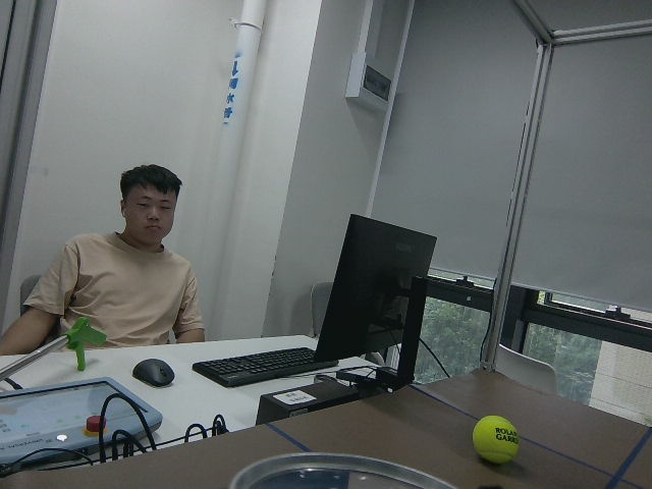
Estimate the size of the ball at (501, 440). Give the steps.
True size ~ 6.6 cm
Edges: (473, 440), (519, 440)
Size in pixels = 519 - 473 = 46 px
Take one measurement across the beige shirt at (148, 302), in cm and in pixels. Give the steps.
True size ~ 53.7 cm
Edges: (54, 262), (203, 326)
Size in pixels = sqrt((203 - 54)**2 + (326 - 262)**2) = 162 px
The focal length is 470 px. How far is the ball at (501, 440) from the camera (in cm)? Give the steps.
Depth = focal length * true size / size in pixels = 470 * 6.6 / 46 = 67.4 cm
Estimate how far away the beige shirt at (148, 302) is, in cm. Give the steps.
Depth = focal length * true size / size in pixels = 470 * 53.7 / 162 = 155.8 cm
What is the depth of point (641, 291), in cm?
203.4
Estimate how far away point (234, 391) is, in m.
1.086
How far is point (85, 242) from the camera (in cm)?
158.9
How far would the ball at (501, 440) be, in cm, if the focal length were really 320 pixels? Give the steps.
Depth = focal length * true size / size in pixels = 320 * 6.6 / 46 = 45.9 cm
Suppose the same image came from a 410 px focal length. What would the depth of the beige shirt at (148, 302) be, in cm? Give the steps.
Depth = focal length * true size / size in pixels = 410 * 53.7 / 162 = 135.9 cm
